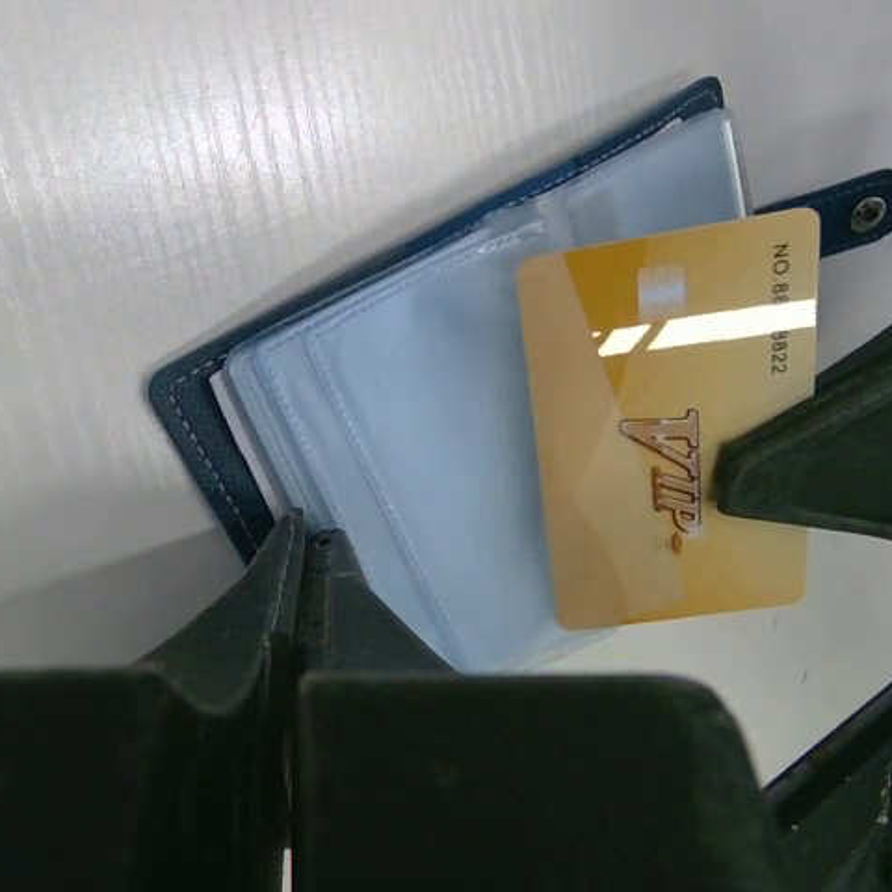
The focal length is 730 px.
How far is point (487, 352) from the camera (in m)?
0.15
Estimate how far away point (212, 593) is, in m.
0.15
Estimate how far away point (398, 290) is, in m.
0.14
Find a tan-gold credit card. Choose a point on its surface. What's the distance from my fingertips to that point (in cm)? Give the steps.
Where the fingertips would meet: pixel (319, 546), depth ≈ 14.9 cm
Tan-gold credit card: pixel (669, 342), depth ≈ 14.1 cm
Ahead = object depth - fingertip depth = 14.1 - 14.9 = -0.8 cm
Right of the fingertips ≈ 6.9 cm
Down from the fingertips ≈ -4.1 cm
Straight-line distance = sqrt(ahead^2 + right^2 + down^2) = sqrt((-0.8)^2 + 6.9^2 + (-4.1)^2) = 8.1 cm
